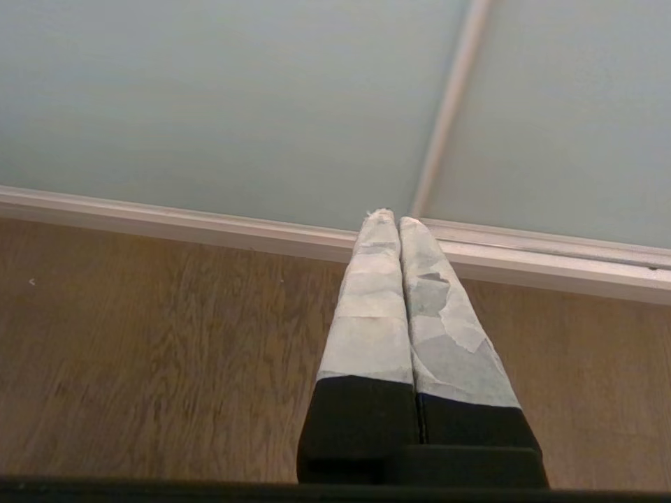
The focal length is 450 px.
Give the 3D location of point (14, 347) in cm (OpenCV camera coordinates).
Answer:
(-48.6, 14.6, 69.4)

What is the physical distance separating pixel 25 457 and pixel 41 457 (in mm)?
22

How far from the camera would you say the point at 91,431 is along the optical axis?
2.072 ft

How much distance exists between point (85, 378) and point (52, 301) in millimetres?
150

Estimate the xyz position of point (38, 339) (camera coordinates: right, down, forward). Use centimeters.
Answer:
(-45.2, 13.5, 69.8)

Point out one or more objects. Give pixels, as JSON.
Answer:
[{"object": "bottom rail", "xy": [602, 270]}]

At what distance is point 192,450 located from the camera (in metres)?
0.618

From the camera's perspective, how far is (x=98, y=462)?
61.4 centimetres

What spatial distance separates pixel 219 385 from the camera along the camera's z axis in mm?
657

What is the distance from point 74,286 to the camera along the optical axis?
739 millimetres

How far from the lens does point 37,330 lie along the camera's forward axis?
2.316 feet

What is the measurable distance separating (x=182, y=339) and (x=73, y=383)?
0.161m

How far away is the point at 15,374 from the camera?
2.209 feet

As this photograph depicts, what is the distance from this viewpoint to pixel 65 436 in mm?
629

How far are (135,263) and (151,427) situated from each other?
0.266 metres
